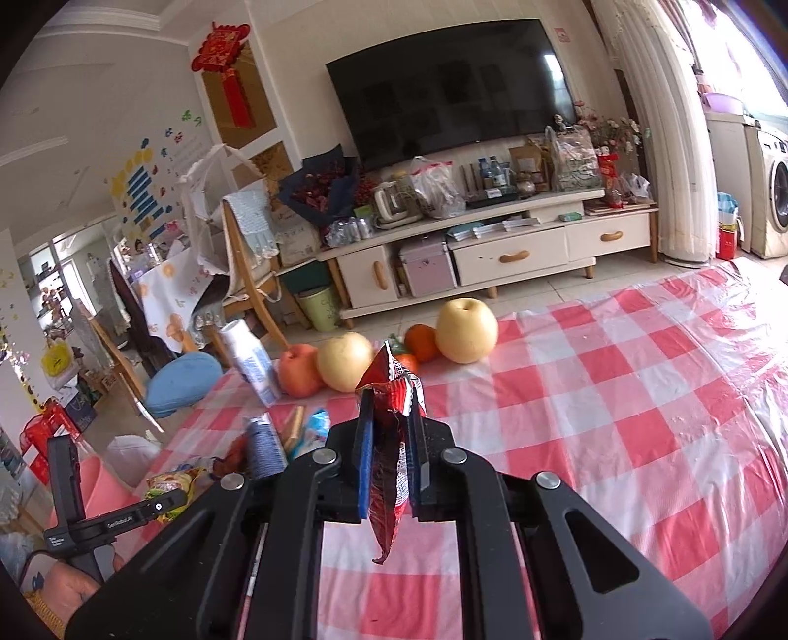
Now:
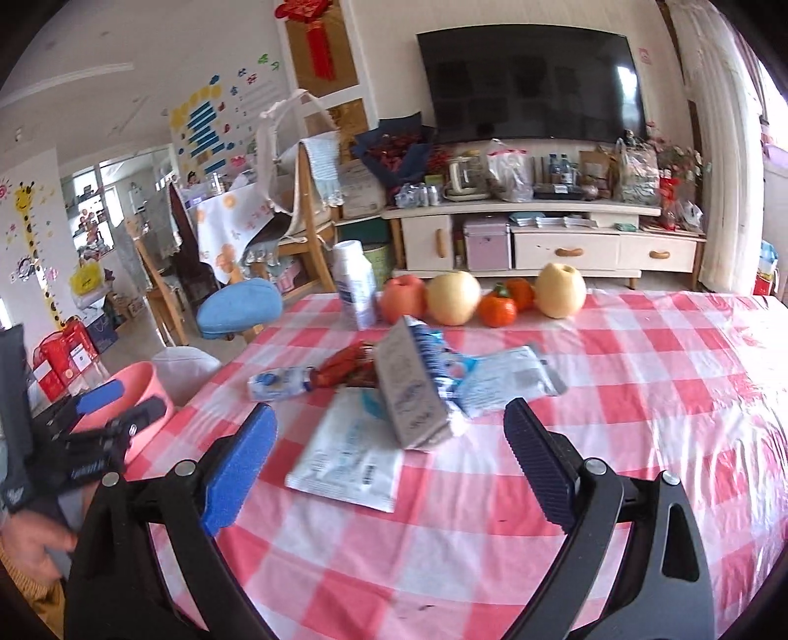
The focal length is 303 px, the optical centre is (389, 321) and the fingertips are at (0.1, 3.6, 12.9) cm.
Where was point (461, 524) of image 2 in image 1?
[333, 620]
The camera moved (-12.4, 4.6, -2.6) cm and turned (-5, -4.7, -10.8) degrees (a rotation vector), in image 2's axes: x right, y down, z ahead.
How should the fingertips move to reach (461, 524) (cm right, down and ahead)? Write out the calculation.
Same point in image 1: (333, 620)
Lens distortion: too large to triangulate
Depth ≈ 18.8 cm
Right of the camera ≈ 5.5 cm
Down from the camera ≈ 15.5 cm
From the fingertips = (right, down, depth) - fingertips = (5.5, 15.5, 18.8) - (0.1, 3.6, 12.9) = (5.4, 11.9, 5.9) cm
Between the fingers? no
